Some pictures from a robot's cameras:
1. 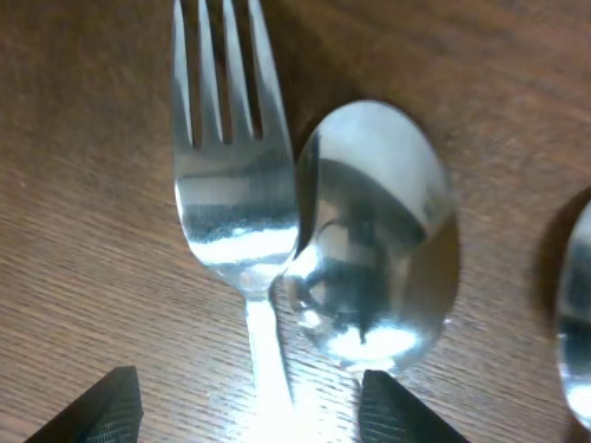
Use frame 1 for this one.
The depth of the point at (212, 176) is 10.4 centimetres.
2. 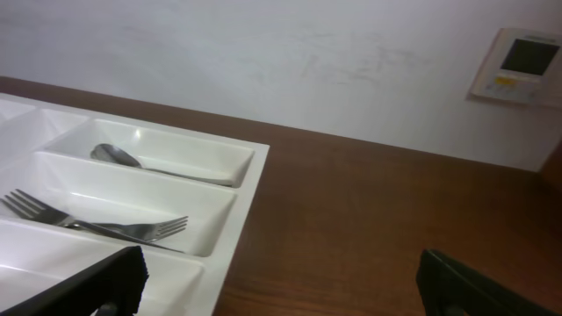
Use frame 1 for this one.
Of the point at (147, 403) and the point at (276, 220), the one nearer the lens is the point at (276, 220).
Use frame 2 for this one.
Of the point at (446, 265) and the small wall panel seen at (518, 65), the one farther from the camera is the small wall panel seen at (518, 65).
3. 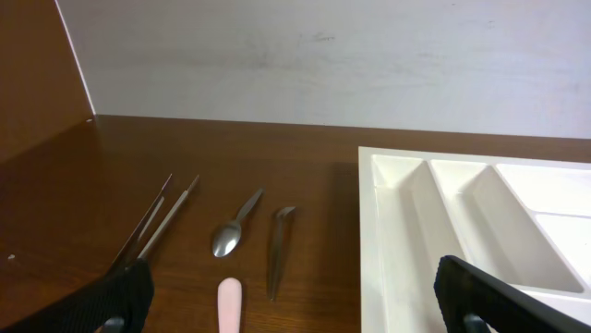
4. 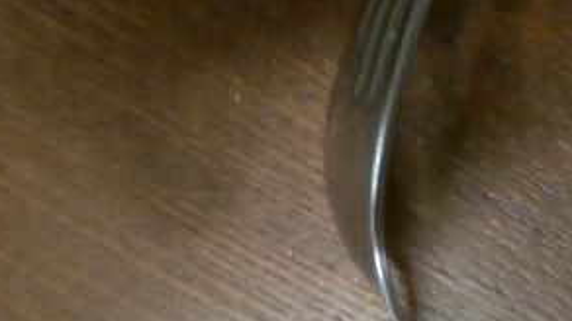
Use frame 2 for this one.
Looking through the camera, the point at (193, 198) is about 32.6 centimetres away.
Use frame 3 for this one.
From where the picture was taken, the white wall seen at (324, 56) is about 55.0 centimetres away.
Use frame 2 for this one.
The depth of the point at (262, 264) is 30.0 centimetres.
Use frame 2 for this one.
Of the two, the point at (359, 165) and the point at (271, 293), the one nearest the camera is the point at (271, 293).
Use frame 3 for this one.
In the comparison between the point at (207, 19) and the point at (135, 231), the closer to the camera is the point at (135, 231).
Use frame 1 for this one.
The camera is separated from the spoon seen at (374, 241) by 11.0 centimetres.
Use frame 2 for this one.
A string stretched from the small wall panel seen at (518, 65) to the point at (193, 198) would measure 61.3 centimetres.
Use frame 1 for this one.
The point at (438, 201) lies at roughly 11.3 centimetres from the camera.
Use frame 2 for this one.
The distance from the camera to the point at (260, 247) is 31.8 centimetres.
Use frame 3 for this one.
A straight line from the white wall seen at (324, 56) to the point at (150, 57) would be 34.2 centimetres long.
